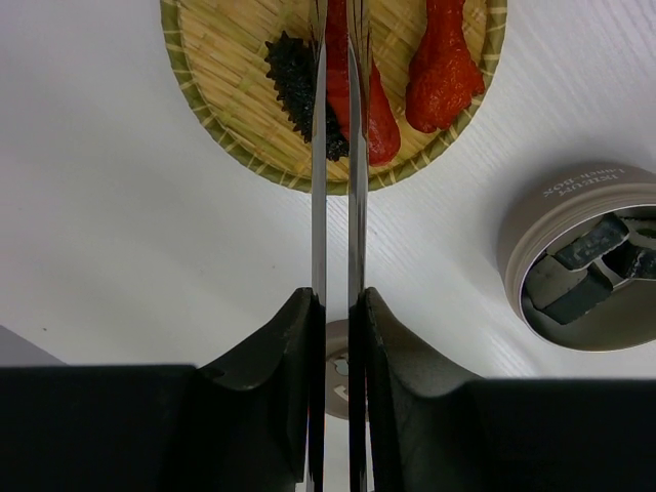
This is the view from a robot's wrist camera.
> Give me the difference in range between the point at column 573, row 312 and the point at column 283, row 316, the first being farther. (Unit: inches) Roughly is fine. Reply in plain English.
Close to 5 in.
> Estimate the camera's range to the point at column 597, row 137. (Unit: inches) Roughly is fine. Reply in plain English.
The point at column 597, row 137 sits about 9 in away.
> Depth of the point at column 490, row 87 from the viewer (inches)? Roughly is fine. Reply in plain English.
9 in or so.
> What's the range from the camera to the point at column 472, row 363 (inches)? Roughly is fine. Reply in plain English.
14 in or so.
